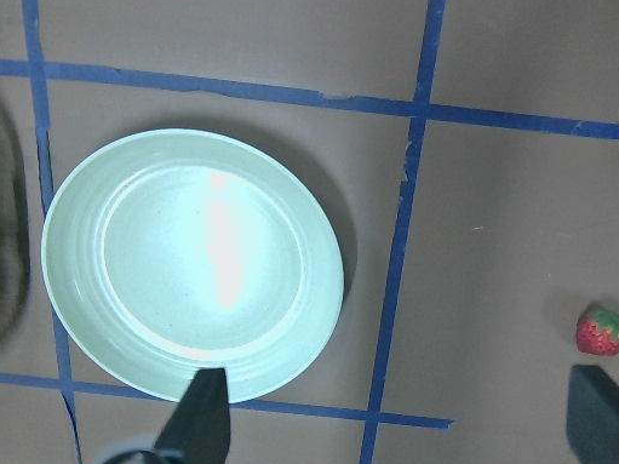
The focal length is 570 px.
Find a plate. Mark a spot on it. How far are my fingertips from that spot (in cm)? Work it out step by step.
Where the fingertips would meet: pixel (396, 380), depth ≈ 15.9 cm
Plate: pixel (191, 257), depth ≈ 38.5 cm
Ahead = object depth − fingertip depth = 38.5 − 15.9 = 22.6 cm
Right of the fingertips ≈ -12.3 cm
Down from the fingertips ≈ -2.9 cm
Straight-line distance = √(ahead² + right² + down²) = √(22.6² + (-12.3)² + (-2.9)²) = 25.9 cm
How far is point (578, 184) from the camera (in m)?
0.367
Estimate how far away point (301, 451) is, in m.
0.454
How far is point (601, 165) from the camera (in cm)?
36.3
